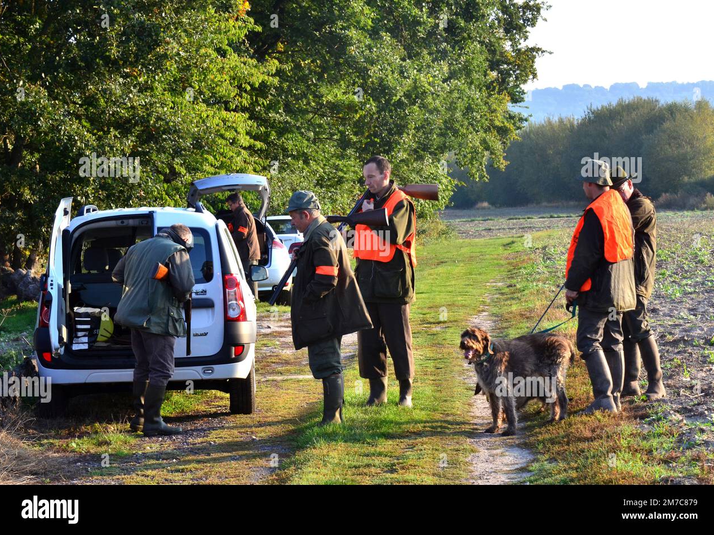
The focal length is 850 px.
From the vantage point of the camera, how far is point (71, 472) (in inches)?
255

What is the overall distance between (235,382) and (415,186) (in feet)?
8.67

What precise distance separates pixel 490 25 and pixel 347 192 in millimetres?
18359

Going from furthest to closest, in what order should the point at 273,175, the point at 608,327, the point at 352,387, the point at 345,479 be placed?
1. the point at 273,175
2. the point at 352,387
3. the point at 608,327
4. the point at 345,479

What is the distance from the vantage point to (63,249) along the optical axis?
7821 mm

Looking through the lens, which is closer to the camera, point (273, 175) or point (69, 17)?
point (69, 17)

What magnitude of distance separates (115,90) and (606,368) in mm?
11432

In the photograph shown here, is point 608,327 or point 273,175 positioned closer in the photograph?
point 608,327

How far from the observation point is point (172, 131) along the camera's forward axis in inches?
668

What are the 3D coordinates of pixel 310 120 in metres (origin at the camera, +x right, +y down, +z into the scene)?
(-1.56, -4.90, 28.24)

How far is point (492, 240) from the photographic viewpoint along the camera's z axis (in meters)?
43.4

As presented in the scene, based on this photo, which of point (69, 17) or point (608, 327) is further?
point (69, 17)

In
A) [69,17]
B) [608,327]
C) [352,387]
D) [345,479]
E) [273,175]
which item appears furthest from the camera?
[273,175]

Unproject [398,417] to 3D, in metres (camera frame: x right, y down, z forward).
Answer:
(0.38, 1.39, 7.85)

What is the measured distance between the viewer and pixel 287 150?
25.8 metres

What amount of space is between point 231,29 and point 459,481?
16.0 metres

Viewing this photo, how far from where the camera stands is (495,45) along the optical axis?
43666mm

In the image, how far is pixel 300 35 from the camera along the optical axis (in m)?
26.7

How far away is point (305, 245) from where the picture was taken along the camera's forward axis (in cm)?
746

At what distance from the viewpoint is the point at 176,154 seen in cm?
1721

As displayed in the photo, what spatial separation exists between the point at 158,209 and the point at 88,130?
28.3 feet

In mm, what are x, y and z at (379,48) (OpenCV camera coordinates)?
(749, -7288, 28107)

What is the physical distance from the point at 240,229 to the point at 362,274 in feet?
16.0
